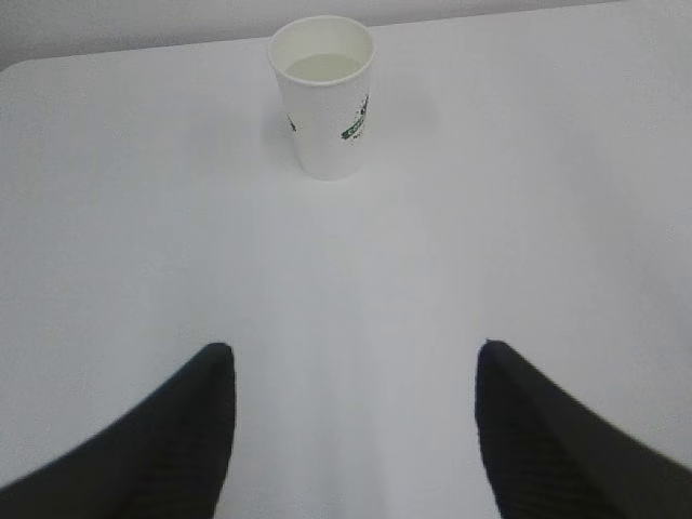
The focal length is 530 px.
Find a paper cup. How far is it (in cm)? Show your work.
Pixel: (322, 95)
Endpoints: (282, 109), (371, 84)
Apparent size = sqrt((371 - 282)^2 + (109 - 84)^2) = 92 px
Real size ≈ 7.5 cm
Distance from the camera = focal length * real size / apparent size = 530 * 7.5 / 92 = 43.2 cm
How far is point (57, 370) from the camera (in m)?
0.372
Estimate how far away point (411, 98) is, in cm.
54.3
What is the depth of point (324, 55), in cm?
44.6
